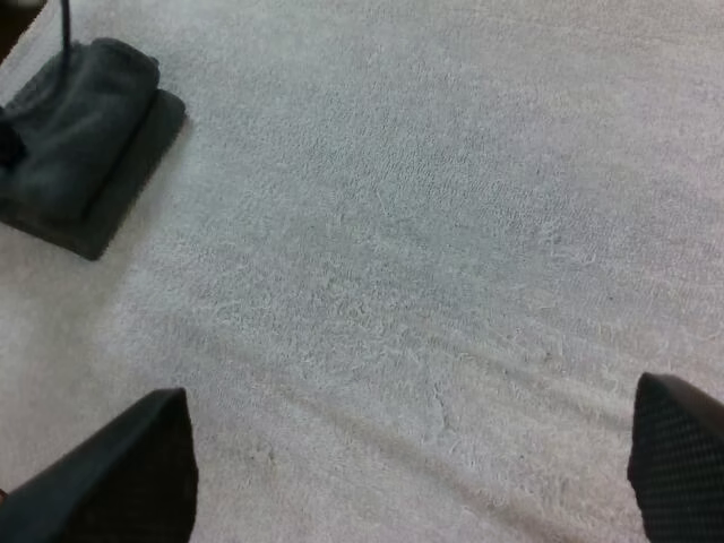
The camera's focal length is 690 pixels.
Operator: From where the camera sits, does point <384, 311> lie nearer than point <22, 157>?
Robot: Yes
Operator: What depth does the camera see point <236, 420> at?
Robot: 0.457 meters
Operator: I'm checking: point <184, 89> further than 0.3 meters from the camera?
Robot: Yes
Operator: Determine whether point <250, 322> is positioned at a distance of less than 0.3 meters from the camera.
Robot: No
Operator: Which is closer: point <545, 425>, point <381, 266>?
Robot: Point <545, 425>
